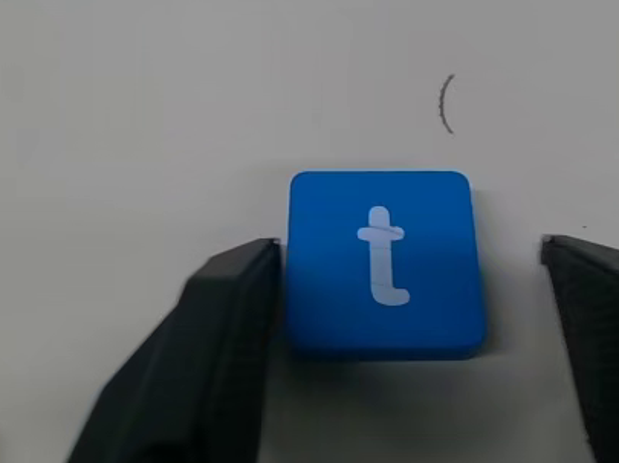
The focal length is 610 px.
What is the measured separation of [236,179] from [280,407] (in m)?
0.046

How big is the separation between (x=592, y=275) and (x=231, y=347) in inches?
2.06

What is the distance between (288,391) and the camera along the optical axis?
0.347ft

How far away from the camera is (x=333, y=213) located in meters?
0.106

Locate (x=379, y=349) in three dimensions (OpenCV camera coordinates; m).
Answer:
(0.011, 0.019, 0.096)

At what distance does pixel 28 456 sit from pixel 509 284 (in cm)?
8.8

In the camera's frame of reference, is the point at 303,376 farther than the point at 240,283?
Yes

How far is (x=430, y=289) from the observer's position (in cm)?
9.9

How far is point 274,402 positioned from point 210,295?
3.4 centimetres

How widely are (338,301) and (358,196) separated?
0.020 metres

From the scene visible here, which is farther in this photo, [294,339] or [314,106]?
[314,106]

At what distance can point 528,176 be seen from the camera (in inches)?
4.83

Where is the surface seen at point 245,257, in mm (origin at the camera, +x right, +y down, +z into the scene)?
(-10, 4, 97)

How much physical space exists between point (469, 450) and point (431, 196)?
43 mm

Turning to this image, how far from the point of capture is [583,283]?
0.089 m

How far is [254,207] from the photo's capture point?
122 millimetres

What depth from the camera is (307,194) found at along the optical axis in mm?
108

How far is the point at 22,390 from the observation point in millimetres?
108

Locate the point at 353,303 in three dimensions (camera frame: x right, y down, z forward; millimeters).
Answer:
(7, 12, 99)

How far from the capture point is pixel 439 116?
130 mm

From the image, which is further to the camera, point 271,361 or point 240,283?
point 271,361
